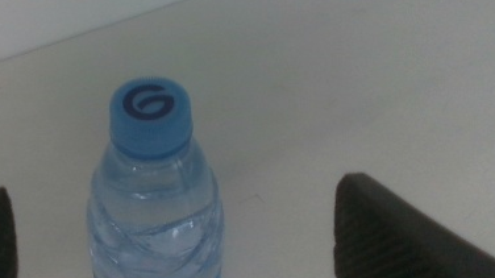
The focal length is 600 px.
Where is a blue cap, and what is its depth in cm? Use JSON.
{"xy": [149, 106], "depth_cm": 22.6}
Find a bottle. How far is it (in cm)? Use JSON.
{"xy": [154, 215], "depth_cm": 24.7}
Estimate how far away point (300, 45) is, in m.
0.514
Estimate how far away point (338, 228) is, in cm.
11.9
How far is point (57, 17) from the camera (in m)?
0.508
